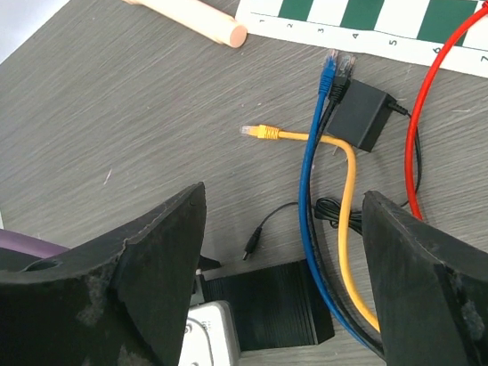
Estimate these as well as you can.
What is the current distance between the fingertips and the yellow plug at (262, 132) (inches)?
9.0 in
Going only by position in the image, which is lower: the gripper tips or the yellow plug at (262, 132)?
the gripper tips
